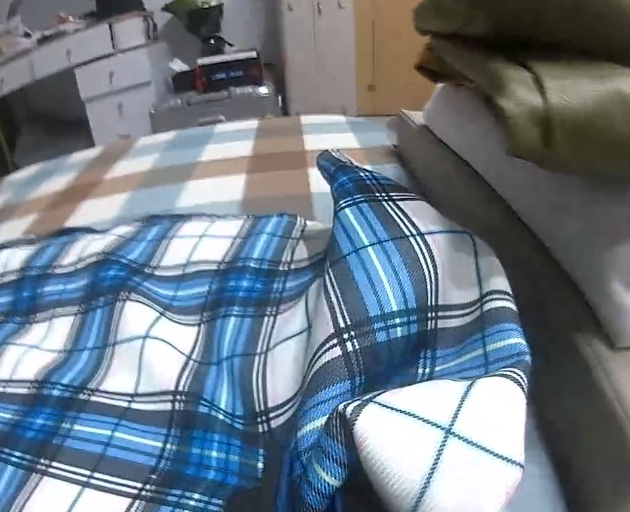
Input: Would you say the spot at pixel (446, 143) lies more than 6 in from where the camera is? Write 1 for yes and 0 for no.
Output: 1
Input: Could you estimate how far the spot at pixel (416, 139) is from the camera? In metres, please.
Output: 0.379 m
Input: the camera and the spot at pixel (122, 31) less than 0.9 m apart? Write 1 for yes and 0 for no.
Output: 0
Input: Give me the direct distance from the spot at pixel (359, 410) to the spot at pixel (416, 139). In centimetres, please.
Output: 33.1 cm
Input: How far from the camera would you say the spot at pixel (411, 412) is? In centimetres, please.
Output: 9.3 cm
